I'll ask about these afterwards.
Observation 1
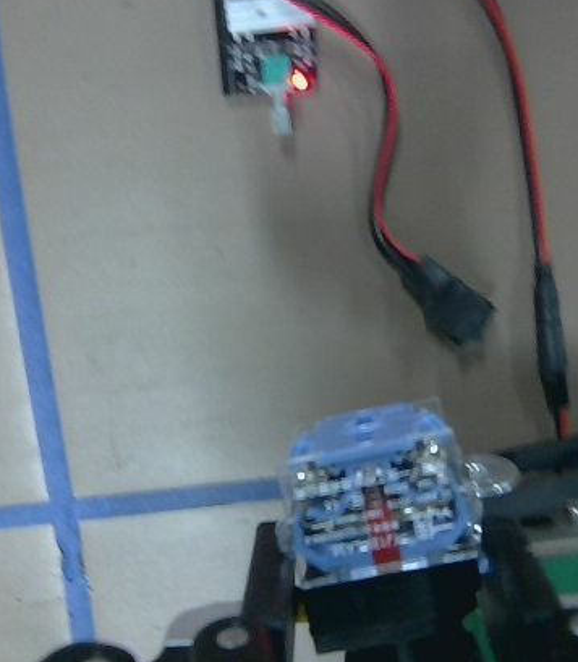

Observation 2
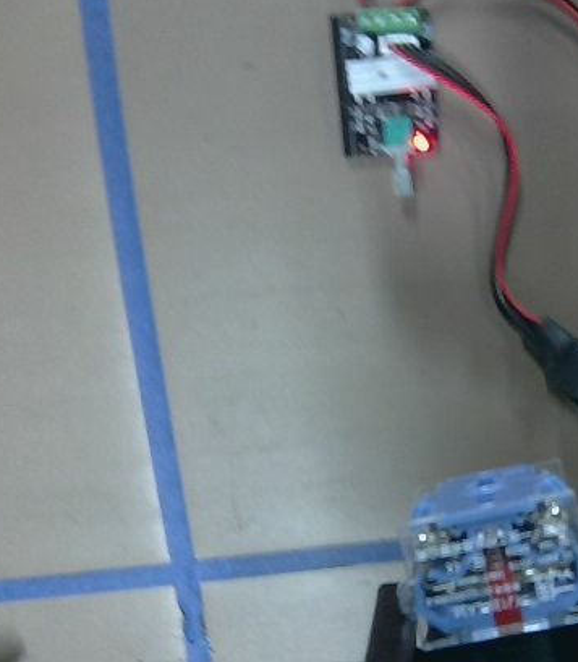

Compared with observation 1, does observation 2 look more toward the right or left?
left

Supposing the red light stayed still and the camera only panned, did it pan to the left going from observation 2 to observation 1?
no

